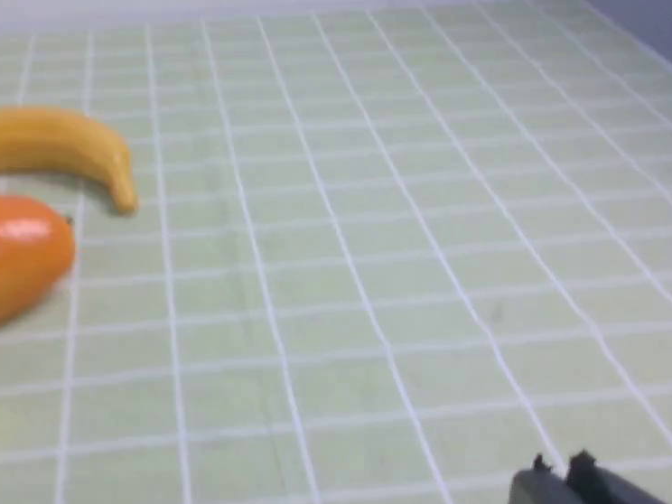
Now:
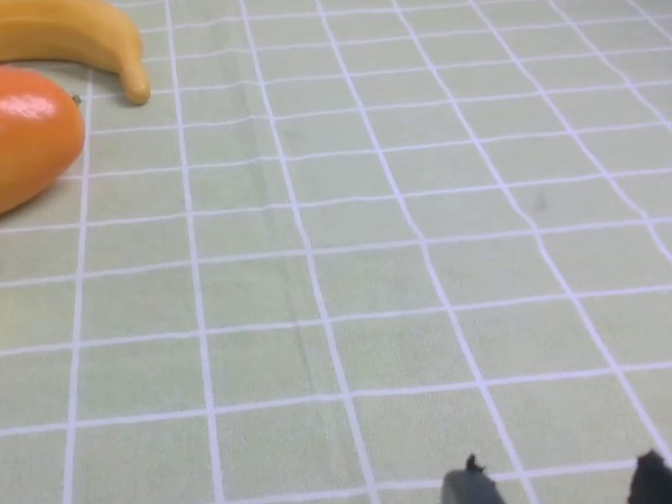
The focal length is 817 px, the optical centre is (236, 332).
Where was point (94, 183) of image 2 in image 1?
[83, 291]
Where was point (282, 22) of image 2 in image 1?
[260, 136]
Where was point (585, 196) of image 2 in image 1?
[540, 305]
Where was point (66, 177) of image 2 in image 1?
[56, 287]
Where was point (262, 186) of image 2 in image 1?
[240, 294]
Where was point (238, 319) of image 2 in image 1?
[216, 424]
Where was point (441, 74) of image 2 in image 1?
[407, 187]
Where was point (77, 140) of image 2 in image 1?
[67, 258]
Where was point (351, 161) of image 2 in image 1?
[323, 270]
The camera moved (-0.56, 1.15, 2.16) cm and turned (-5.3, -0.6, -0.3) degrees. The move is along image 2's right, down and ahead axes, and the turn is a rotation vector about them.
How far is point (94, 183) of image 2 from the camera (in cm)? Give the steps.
In image 1: (83, 291)
Lens distortion: small
Without the rotation = (83, 291) rotated by (5.3, 0.6, 0.3) degrees = (91, 214)
Shift in y = 214 - 183 = 31 px
Pixels from centre = 214 - 332 = -118 px
Depth = (focal length × move down - pixels from centre × move ahead) / shift = (817 × 1.15 - (-118) × 2.16) / 31 = (939.55 - (-254.88)) / 31 = 1194.43 / 31 = 38.5 cm
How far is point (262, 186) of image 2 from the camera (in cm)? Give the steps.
In image 1: (240, 294)
Lens distortion: small
Without the rotation = (240, 294) rotated by (5.3, 0.6, 0.3) degrees = (249, 218)
Shift in y = 218 - 186 = 32 px
Pixels from centre = 218 - 332 = -114 px
Depth = (focal length × move down - pixels from centre × move ahead) / shift = (817 × 1.15 - (-114) × 2.16) / 32 = (939.55 - (-246.24)) / 32 = 1185.79 / 32 = 37.1 cm
